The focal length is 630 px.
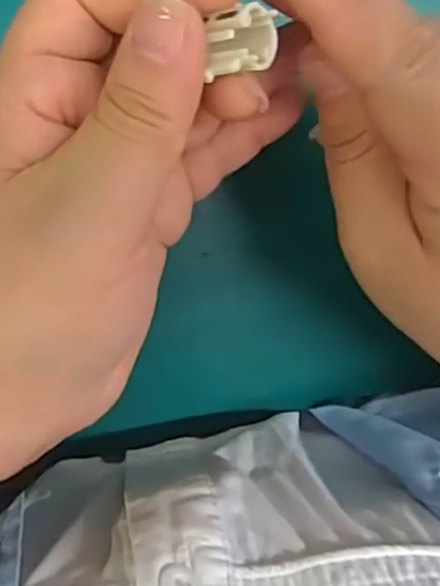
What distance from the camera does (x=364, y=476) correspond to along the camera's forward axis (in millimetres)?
226

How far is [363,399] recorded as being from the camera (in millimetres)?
281

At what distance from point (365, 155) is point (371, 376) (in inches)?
5.44

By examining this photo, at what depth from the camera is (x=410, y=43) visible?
0.441 ft

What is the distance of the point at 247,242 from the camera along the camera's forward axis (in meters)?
0.280

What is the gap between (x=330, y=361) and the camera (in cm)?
28.2

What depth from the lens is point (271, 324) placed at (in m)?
0.283

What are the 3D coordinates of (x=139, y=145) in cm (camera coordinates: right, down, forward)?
(-1.7, -3.2, 13.0)

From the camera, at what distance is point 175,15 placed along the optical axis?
123mm

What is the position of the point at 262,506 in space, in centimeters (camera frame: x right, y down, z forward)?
(1.0, 5.7, 18.9)

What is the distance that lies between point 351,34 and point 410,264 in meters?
0.062

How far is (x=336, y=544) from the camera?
0.178 meters

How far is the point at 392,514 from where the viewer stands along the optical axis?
0.641 ft

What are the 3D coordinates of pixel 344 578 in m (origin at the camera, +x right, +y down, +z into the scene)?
(0.028, 0.066, 0.168)
